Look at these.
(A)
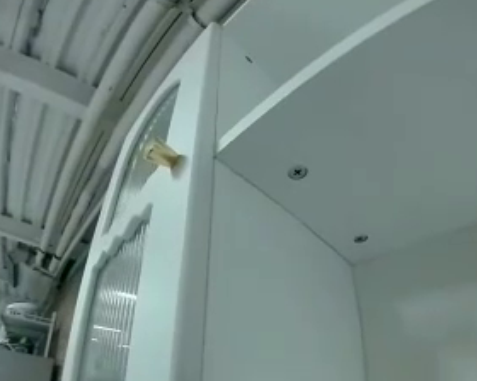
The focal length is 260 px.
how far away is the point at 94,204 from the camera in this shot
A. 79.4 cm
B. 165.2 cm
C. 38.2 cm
B.
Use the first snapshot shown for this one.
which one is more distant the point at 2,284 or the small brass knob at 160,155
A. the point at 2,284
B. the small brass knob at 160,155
A.
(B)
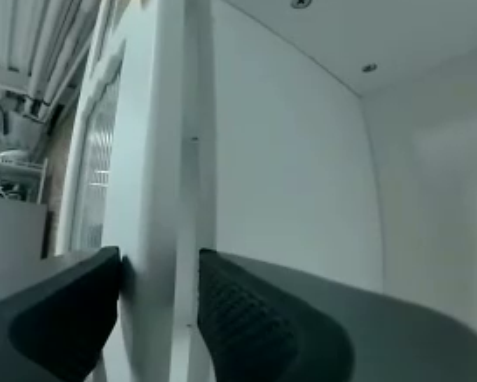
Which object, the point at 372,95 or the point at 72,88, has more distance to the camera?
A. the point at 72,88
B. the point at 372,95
A.
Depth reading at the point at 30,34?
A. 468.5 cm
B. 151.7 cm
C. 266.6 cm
B.
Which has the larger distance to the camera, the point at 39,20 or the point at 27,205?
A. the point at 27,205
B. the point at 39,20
A.
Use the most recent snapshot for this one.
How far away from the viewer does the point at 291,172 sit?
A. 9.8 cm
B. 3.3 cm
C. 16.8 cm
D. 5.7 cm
C.
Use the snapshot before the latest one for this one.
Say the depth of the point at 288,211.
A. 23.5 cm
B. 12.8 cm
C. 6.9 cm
A.
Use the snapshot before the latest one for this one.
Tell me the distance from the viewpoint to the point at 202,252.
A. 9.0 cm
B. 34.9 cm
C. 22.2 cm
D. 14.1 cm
D.
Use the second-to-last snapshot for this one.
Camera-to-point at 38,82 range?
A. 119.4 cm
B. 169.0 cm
A.
